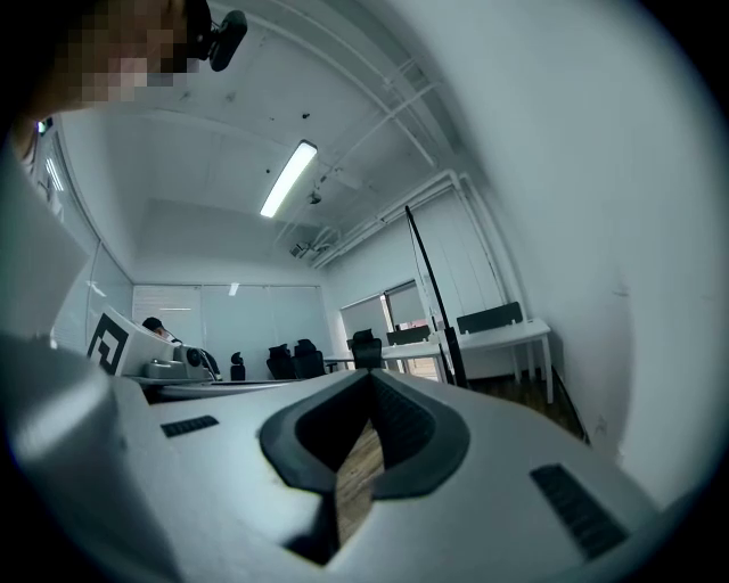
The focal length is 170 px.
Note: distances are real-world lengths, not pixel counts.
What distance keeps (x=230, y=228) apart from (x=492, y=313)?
4698 millimetres

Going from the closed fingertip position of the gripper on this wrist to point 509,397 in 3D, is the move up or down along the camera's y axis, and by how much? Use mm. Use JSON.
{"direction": "down", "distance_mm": 1193}

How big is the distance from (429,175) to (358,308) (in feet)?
9.306

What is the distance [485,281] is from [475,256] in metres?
0.362

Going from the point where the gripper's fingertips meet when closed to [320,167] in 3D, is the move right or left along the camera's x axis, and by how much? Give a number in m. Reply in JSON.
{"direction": "left", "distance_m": 0.700}

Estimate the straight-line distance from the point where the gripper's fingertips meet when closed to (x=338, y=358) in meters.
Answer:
3.297

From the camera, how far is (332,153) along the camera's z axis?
211.8cm

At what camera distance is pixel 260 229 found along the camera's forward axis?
328.8 centimetres

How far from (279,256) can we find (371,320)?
241.3cm

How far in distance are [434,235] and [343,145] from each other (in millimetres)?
1894

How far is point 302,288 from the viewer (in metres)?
3.629

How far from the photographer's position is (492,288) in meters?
1.936

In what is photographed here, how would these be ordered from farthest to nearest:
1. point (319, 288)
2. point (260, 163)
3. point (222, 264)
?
point (319, 288)
point (222, 264)
point (260, 163)

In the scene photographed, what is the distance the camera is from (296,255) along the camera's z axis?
3.648 m

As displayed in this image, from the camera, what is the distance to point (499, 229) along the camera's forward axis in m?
1.843

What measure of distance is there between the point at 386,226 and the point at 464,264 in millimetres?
1560

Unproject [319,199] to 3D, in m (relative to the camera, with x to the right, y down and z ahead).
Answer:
(-0.609, -1.127, 2.009)

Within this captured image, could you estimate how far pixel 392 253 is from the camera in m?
3.007

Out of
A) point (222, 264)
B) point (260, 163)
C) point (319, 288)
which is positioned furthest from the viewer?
point (319, 288)

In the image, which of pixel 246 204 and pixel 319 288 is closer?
pixel 246 204

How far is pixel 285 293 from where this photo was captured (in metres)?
3.335

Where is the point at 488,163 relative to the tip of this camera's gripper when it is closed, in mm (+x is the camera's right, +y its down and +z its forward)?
(1314, -1404, 1278)

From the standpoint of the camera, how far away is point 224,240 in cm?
272.2

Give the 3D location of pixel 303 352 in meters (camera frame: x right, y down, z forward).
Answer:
(-1.005, 1.018, 2.526)

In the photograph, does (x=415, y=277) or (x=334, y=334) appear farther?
(x=334, y=334)

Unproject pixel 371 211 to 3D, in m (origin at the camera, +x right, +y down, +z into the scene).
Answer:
(0.090, -1.491, 3.162)

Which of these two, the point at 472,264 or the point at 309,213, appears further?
the point at 309,213
